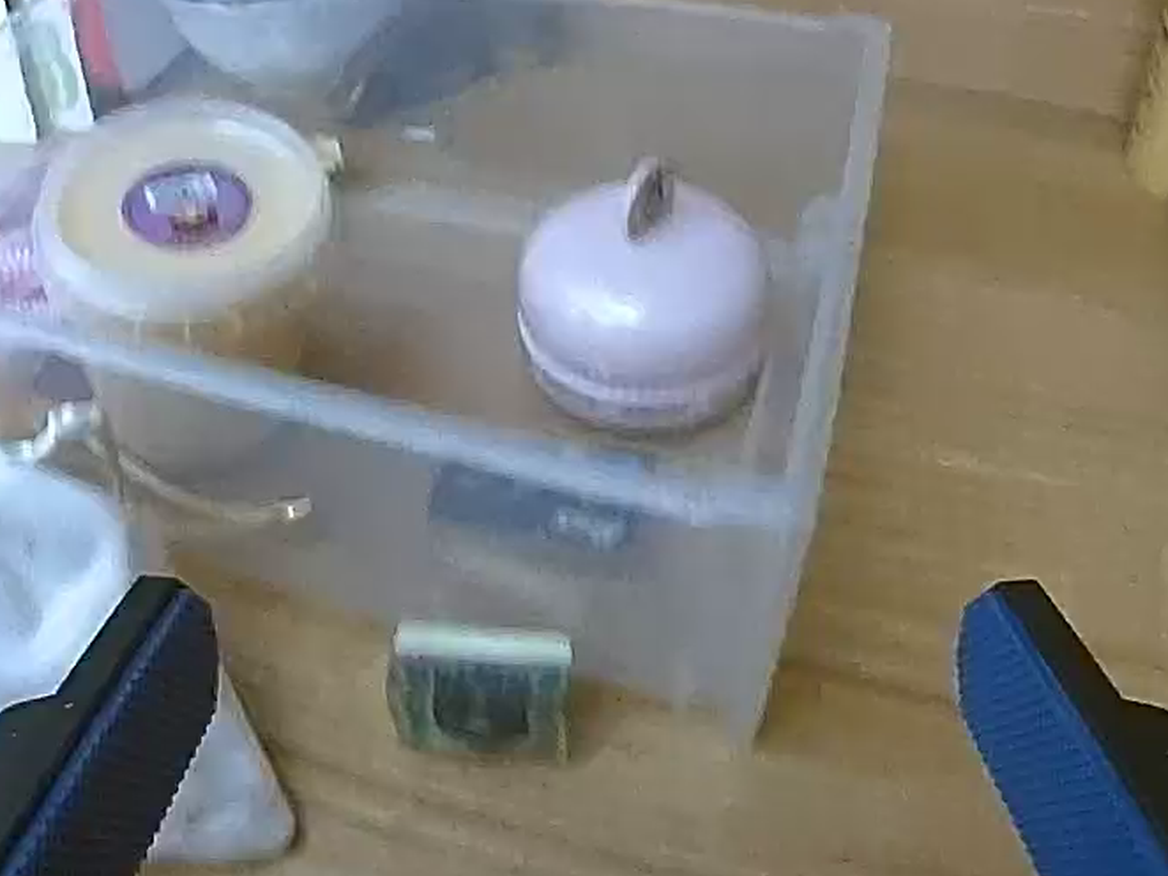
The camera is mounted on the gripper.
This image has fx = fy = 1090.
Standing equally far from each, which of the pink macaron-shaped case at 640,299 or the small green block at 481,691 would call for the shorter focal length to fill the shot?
The pink macaron-shaped case
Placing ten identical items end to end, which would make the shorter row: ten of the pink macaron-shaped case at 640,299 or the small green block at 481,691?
The small green block
